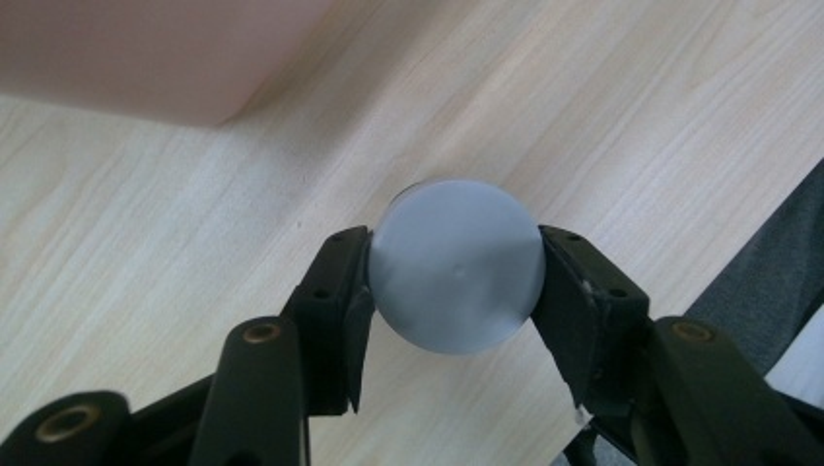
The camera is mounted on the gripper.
[request] Quick check: width of the cylinder?
A. 2 cm B. 4 cm
[reply] B
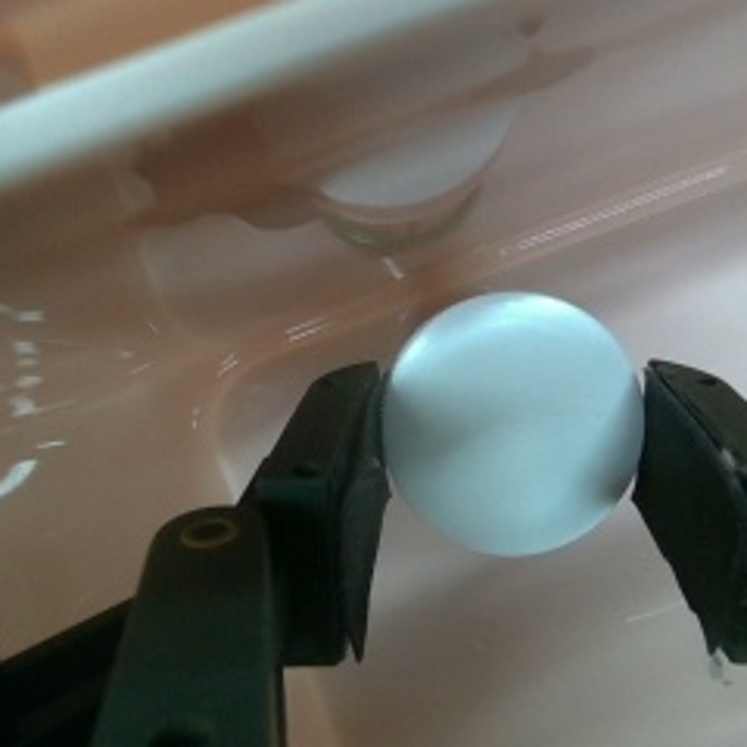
[request] Quick check: width of the pale round ball (centimetres)? Round it.
[reply] 4 cm
